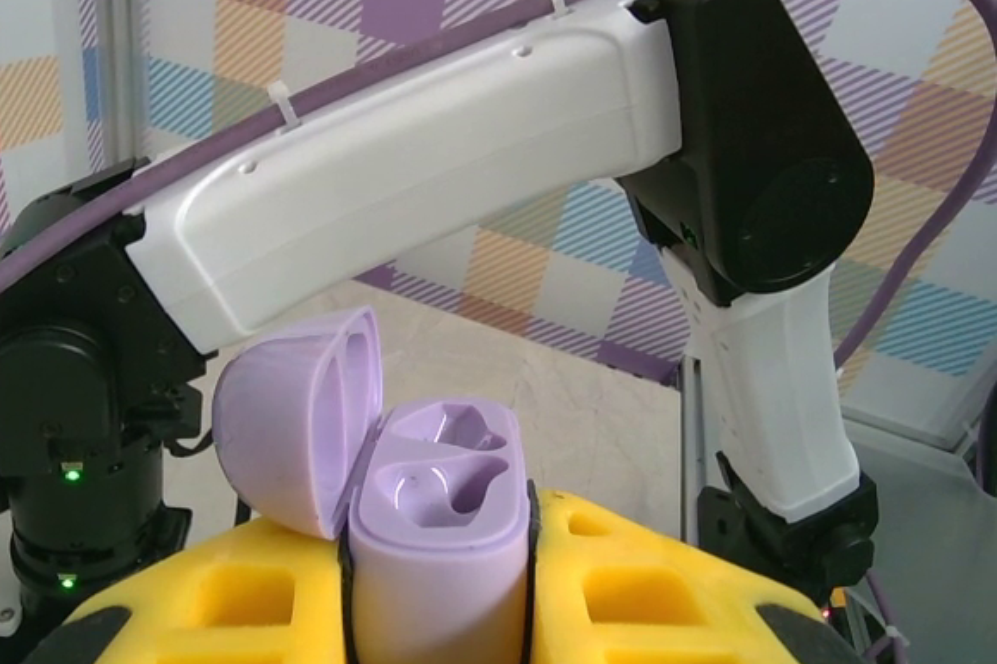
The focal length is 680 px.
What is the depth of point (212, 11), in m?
0.767
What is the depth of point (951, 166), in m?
0.606
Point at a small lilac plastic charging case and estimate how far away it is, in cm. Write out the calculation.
Location: (429, 475)
Endpoints: (288, 329), (517, 658)
Apparent size = √((517 - 288)² + (658 - 329)²) = 401 px
Real size ≈ 4.5 cm
Depth = focal length · real size / apparent size = 680 · 4.5 / 401 = 7.6 cm
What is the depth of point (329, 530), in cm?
7.2
